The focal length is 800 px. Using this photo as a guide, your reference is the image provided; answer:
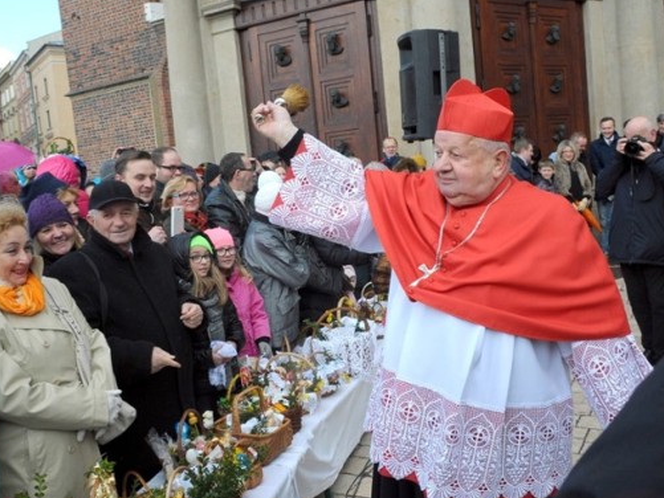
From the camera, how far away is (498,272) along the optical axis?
2.62 m

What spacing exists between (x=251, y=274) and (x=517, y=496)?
10.2 feet

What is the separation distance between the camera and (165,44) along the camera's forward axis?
1401 centimetres

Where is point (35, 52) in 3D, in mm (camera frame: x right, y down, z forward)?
(-19227, -12752, 51934)

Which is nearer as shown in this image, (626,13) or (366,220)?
(366,220)

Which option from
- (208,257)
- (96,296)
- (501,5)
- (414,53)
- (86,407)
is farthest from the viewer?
(501,5)

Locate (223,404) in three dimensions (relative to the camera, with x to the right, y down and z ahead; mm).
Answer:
(-577, 828, 4240)

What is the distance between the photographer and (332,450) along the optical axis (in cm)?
480

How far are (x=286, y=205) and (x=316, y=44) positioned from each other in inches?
354

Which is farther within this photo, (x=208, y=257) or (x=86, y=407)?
(x=208, y=257)

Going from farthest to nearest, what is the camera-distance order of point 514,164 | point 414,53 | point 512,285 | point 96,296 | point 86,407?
point 514,164 > point 414,53 > point 96,296 > point 86,407 > point 512,285

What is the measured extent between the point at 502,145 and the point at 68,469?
6.82ft

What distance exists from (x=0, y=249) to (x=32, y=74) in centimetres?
5390

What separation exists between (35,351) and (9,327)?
0.13 meters

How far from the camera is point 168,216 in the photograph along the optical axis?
5623 mm

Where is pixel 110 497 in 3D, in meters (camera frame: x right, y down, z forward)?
(-0.83, 0.93, 2.99)

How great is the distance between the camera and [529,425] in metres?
2.66

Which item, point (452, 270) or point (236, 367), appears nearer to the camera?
point (452, 270)

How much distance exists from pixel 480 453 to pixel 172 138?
12.6 m

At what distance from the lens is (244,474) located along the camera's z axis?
3.39m

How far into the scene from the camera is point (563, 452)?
9.03ft

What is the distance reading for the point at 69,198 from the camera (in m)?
5.31

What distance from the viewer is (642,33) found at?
12243 mm
